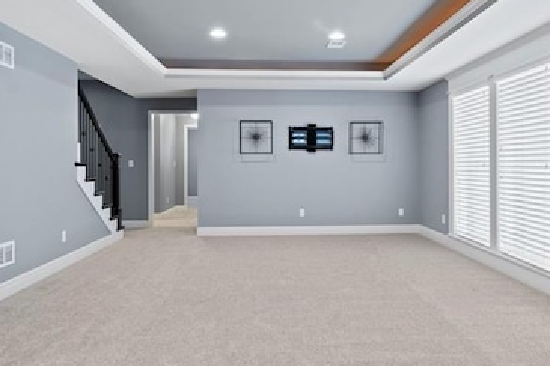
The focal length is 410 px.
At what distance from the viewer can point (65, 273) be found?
483 centimetres

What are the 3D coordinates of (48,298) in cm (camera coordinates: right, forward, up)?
(-206, 392, -105)

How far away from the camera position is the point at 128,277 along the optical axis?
4611mm

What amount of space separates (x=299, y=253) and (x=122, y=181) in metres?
4.40

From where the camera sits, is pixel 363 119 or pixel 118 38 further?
pixel 363 119

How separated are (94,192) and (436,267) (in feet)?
15.5

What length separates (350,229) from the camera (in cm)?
724

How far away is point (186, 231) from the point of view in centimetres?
781

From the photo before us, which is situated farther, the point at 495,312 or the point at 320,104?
the point at 320,104

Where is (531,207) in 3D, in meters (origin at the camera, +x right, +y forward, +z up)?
(2.63, 4.10, -0.24)

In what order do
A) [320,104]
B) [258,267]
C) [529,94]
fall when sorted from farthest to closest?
1. [320,104]
2. [258,267]
3. [529,94]

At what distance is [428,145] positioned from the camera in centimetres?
679

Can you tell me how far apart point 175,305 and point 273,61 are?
408 cm

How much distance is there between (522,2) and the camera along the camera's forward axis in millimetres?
3157

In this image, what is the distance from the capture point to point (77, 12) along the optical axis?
3.67m

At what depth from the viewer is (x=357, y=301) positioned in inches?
145

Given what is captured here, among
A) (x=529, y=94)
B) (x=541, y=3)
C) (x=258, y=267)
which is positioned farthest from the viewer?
(x=258, y=267)

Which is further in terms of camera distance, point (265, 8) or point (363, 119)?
point (363, 119)

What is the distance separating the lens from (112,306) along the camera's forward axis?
3.69m

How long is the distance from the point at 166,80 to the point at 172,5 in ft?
8.10

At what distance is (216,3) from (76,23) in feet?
4.35

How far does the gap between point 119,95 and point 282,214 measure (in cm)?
408

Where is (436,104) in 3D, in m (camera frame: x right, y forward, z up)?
(2.60, 6.43, 1.26)
